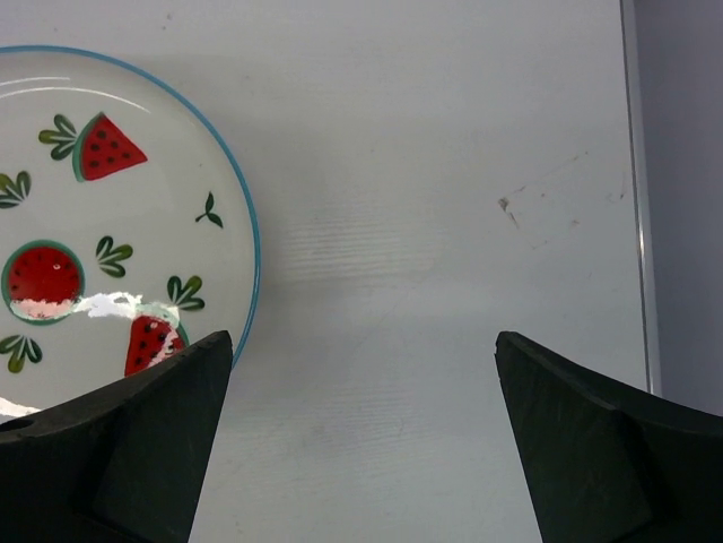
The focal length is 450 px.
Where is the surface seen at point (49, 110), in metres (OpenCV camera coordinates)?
(-0.158, -0.082, 0.218)

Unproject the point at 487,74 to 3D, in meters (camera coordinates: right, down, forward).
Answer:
(0.088, -0.147, 0.324)

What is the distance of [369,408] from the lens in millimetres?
305

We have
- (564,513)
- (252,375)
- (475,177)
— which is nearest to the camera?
(564,513)

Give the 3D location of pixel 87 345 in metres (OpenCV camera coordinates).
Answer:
(-0.136, 0.034, 0.213)

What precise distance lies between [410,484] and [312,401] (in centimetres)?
9.1

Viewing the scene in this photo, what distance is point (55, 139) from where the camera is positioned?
21.9cm

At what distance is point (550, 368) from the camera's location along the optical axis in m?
0.106

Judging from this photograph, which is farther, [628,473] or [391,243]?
[391,243]

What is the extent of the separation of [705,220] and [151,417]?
37.6 centimetres

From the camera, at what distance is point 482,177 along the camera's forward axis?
32.1 cm

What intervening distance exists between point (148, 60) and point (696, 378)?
452 mm

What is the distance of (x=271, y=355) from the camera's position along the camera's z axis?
11.71 inches

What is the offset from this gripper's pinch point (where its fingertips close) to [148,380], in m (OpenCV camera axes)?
(-0.048, 0.001, -0.047)

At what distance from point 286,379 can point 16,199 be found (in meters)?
0.180

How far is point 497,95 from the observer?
32.4 centimetres

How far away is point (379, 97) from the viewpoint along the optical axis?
0.312 m

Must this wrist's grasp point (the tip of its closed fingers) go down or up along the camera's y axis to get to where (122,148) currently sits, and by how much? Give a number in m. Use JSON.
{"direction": "up", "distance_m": 0.086}

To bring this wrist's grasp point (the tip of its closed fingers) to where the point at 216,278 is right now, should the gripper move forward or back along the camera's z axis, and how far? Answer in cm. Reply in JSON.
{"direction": "forward", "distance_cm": 6.7}

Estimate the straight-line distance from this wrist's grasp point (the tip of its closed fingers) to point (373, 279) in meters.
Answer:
0.161

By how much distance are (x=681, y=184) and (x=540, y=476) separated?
31.9 centimetres

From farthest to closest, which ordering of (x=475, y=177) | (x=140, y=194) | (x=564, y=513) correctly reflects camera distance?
(x=475, y=177)
(x=140, y=194)
(x=564, y=513)

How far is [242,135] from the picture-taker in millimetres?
299

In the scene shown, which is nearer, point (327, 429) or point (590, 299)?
point (327, 429)

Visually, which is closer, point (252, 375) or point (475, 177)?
point (252, 375)

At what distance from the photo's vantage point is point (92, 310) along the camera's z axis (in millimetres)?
215
